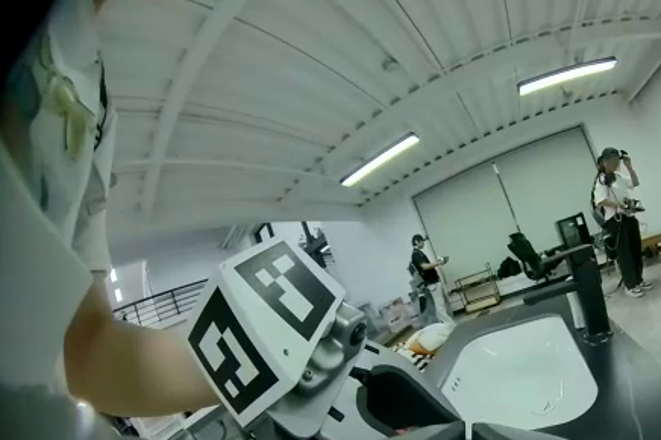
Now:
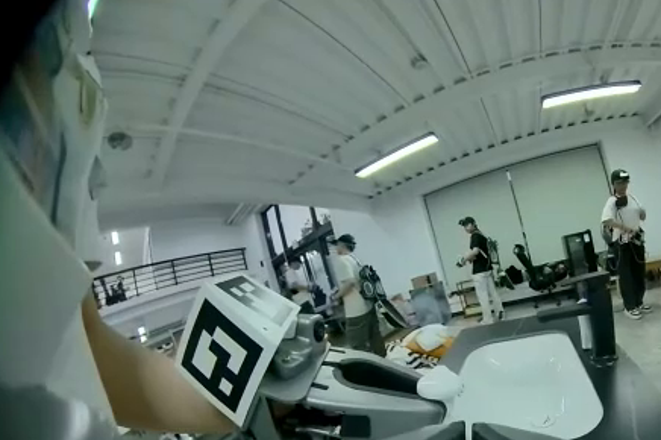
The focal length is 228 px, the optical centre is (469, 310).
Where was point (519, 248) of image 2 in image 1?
[513, 238]
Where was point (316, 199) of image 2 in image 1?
[306, 213]
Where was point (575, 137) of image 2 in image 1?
[557, 121]
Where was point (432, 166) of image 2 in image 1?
[418, 166]
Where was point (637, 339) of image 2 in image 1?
[640, 317]
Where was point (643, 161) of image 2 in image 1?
[629, 138]
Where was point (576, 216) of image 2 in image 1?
[567, 200]
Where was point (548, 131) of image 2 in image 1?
[529, 118]
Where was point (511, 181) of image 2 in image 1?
[498, 173]
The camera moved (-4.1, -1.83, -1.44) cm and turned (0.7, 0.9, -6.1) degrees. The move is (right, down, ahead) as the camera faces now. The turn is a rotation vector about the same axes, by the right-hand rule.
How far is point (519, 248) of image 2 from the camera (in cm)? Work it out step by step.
Match in image 1: (513, 238)
Lens distortion: small
Without the rotation = (513, 238) rotated by (-0.7, -0.9, 6.1) degrees = (516, 246)
Parallax in x = 516 - 519 = -3 px, too small to triangulate
Depth by eye ~ 376.4 cm
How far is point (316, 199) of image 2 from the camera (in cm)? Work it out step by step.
Match in image 1: (306, 213)
Lens distortion: too large to triangulate
Depth by eye ~ 334.4 cm
